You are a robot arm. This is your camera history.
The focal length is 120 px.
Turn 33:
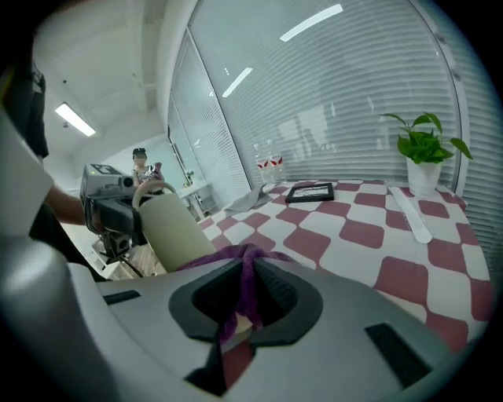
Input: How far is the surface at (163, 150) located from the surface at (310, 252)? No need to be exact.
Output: 151 inches
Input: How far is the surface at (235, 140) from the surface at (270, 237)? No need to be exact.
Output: 30 inches
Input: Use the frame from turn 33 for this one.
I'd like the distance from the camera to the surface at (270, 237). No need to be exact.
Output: 11 inches
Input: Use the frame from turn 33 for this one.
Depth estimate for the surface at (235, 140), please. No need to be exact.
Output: 32 inches
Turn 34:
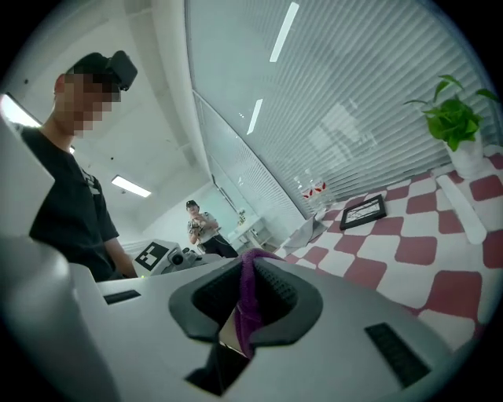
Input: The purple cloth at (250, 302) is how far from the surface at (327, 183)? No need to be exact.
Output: 25 inches
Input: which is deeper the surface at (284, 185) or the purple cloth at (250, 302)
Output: the surface at (284, 185)
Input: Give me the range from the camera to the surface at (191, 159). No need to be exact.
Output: 135 inches
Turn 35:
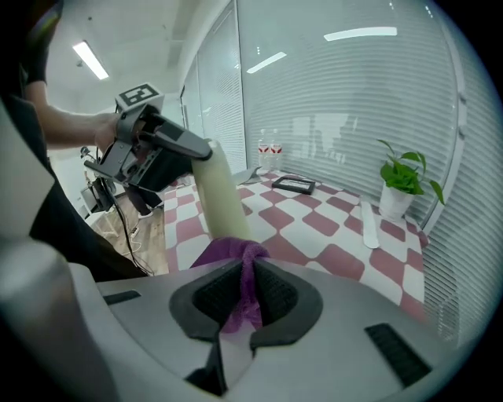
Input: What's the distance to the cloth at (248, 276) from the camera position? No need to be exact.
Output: 4 inches
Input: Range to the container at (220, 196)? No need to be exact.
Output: 6 inches
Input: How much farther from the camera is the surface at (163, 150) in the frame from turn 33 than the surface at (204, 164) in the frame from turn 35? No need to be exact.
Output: 101 inches
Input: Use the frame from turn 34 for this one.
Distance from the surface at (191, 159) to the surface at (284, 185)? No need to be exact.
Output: 137 inches
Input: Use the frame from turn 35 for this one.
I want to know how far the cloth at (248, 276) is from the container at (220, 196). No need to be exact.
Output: 4 inches
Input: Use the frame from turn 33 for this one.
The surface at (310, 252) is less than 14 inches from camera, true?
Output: yes
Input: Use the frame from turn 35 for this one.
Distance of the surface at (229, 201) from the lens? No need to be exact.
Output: 7 inches
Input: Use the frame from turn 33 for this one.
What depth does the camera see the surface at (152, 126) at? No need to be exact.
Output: 95 inches
